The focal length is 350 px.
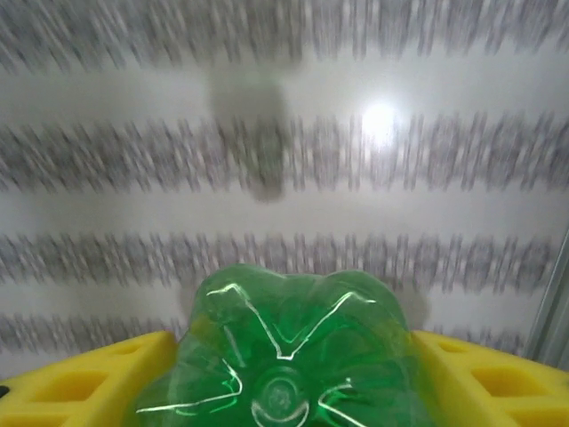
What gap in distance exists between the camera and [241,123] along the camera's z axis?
36.5 centimetres

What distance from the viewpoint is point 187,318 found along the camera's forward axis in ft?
1.592

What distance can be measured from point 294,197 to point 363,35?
0.175 m

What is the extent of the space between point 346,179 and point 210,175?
5.94 inches

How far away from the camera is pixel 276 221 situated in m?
0.411

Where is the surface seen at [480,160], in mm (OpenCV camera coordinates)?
(202, -58, 358)

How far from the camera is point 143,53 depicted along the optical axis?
0.344m

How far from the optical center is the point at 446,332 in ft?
1.492

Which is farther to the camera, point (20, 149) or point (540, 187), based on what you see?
point (20, 149)

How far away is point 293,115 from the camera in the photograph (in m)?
0.357

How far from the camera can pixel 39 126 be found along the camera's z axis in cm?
38.3

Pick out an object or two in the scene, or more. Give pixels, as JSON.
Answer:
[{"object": "green bottle", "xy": [286, 351]}]

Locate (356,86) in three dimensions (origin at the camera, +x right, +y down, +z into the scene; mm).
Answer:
(70, -127, 340)

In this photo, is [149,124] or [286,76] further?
[149,124]

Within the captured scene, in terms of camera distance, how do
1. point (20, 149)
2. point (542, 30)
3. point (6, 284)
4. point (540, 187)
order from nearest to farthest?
point (542, 30)
point (540, 187)
point (20, 149)
point (6, 284)

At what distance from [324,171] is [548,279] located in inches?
11.72

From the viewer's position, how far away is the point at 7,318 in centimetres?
51.2

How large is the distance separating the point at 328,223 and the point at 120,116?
0.256 m
